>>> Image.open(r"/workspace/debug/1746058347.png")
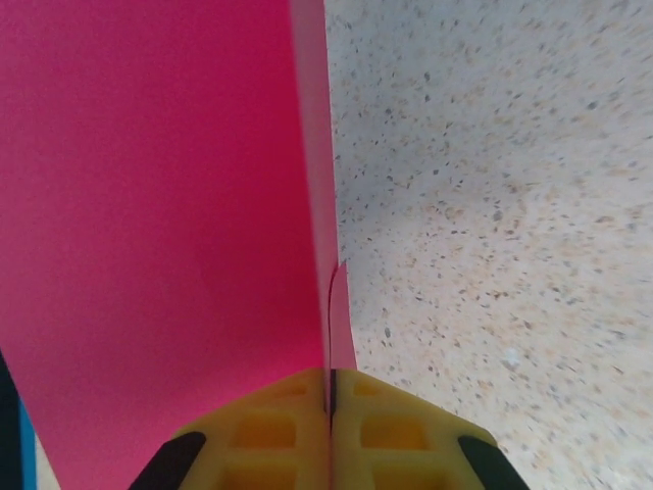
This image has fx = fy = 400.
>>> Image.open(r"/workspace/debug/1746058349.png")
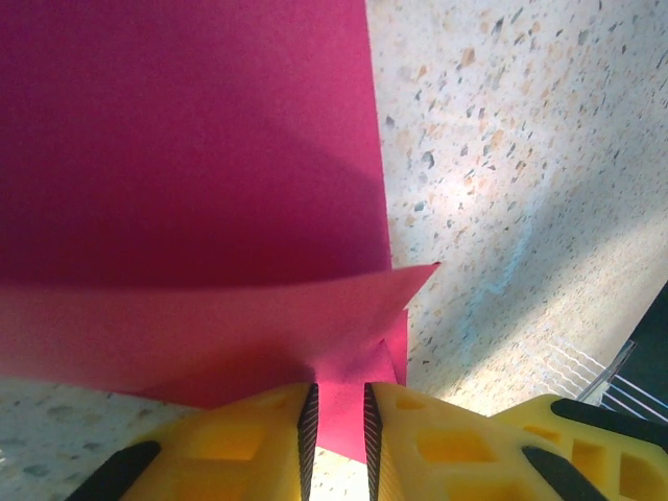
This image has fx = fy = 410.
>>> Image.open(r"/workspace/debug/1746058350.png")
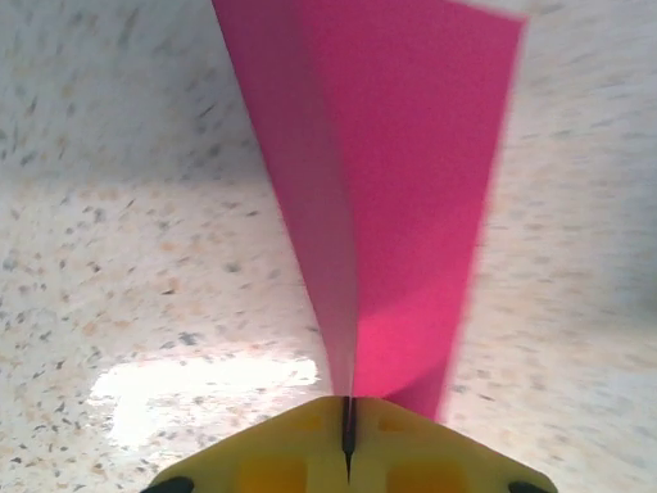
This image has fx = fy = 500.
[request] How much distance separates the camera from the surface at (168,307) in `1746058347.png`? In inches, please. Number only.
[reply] 4.8
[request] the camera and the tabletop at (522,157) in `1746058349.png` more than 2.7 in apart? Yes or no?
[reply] yes
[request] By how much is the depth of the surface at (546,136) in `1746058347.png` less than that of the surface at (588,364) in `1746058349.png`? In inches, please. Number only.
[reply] 7.6
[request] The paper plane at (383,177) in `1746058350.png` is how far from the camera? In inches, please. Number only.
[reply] 6.1
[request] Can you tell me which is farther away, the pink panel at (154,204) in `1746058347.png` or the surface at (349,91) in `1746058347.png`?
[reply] surface at (349,91) in `1746058347.png`
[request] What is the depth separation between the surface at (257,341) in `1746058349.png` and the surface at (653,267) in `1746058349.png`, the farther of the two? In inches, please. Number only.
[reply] 10.8
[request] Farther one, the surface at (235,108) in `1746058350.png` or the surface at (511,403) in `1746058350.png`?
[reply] surface at (511,403) in `1746058350.png`
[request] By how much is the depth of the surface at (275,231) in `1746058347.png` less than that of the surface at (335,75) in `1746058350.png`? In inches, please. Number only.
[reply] 0.9
